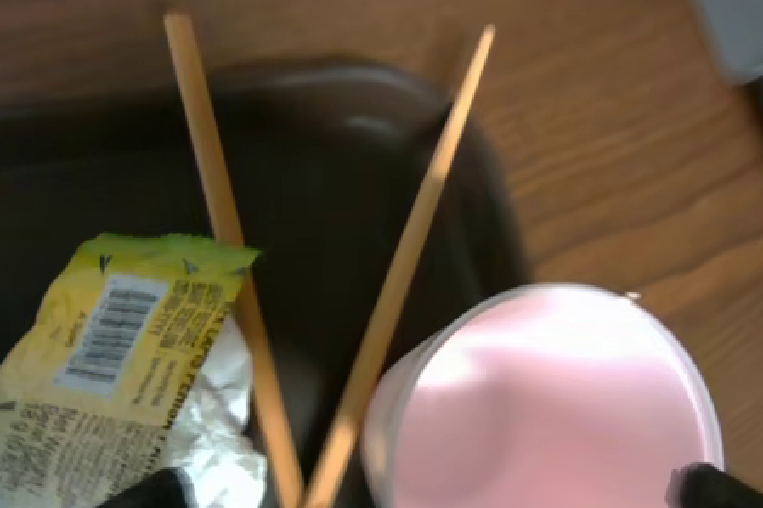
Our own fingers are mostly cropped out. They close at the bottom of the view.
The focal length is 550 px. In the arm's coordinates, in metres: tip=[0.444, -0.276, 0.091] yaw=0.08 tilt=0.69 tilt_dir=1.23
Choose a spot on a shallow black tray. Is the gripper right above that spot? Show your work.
Shallow black tray: at (14, 180)
Going straight down, the gripper lands at: (348, 448)
Offset right in the picture: about -0.101 m
Offset up in the picture: about 0.078 m
Picture right, in the arm's axes = (cos(yaw), sin(yaw)) = (cos(0.08), sin(0.08)) = (0.997, 0.080)
Picture up, in the arm's axes = (-sin(yaw), cos(yaw)) = (-0.080, 0.997)
Move = offset right * picture right + offset up * picture up = -0.101 * (0.997, 0.080) + 0.078 * (-0.080, 0.997) = (-0.107, 0.070) m
New position = tip + move = (0.444, -0.276) + (-0.107, 0.070) = (0.337, -0.206) m
Length of the move = sqrt((-0.107)^2 + 0.070^2) = 0.128 m
Lined up (within 0.02 m)? 0.128 >= 0.02, so no
